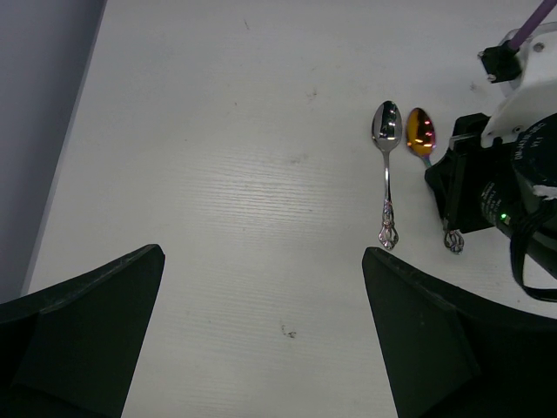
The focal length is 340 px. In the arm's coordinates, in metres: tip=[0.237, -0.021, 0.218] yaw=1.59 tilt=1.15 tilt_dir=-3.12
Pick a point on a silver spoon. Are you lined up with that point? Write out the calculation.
Silver spoon: at (386, 165)
Spot straight below the gripper: (274, 285)
Offset right in the picture ≈ 0.126 m
Offset up in the picture ≈ 0.130 m
Picture right, in the arm's axes = (cos(yaw), sin(yaw)) = (cos(1.59), sin(1.59)) = (-0.019, 1.000)
Picture up, in the arm's axes = (-sin(yaw), cos(yaw)) = (-1.000, -0.019)
Move = offset right · picture right + offset up · picture up = 0.126 · (-0.019, 1.000) + 0.130 · (-1.000, -0.019) = (-0.132, 0.124) m
Goal = tip + move = (0.237, -0.021) + (-0.132, 0.124) = (0.105, 0.103) m
Distance to move = √((-0.132)² + 0.124²) = 0.181 m
Lined up (within 0.02 m)? 0.181 ≥ 0.02, so no
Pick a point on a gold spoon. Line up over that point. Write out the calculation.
Gold spoon: at (421, 131)
Spot straight below the gripper: (274, 285)
Offset right in the picture ≈ 0.160 m
Offset up in the picture ≈ 0.162 m
Picture right, in the arm's axes = (cos(yaw), sin(yaw)) = (cos(1.59), sin(1.59)) = (-0.019, 1.000)
Picture up, in the arm's axes = (-sin(yaw), cos(yaw)) = (-1.000, -0.019)
Move = offset right · picture right + offset up · picture up = 0.160 · (-0.019, 1.000) + 0.162 · (-1.000, -0.019) = (-0.165, 0.157) m
Goal = tip + move = (0.237, -0.021) + (-0.165, 0.157) = (0.072, 0.136) m
Distance to move = √((-0.165)² + 0.157²) = 0.228 m
Lined up to begin with (within 0.02 m)? 0.228 ≥ 0.02, so no
